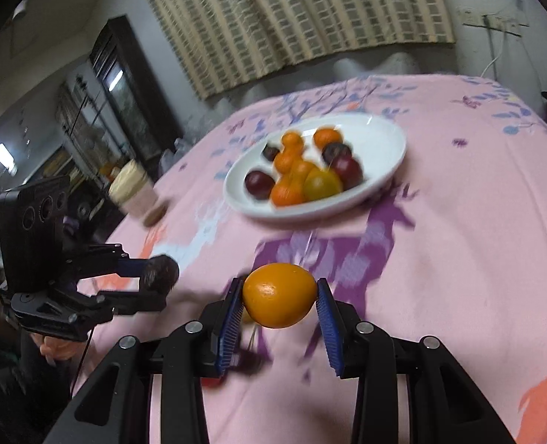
Input: How far from the camera would you say the spot at pixel (100, 222) is? Answer in cm.
Output: 302.7 centimeters
Input: which is deeper the spot at pixel (281, 40) or the spot at pixel (90, 248)
Output: The spot at pixel (281, 40)
Input: What is the true 3D distance from the spot at pixel (225, 161) to the spot at pixel (175, 239)? Answer in cm.
Output: 21.4 centimeters
Input: how far away is the spot at pixel (175, 239) from the camera in this shot
Answer in cm.
Output: 33.6 centimeters
Input: Depth reading at the spot at pixel (225, 161)? Answer in cm.
Output: 47.2 centimeters
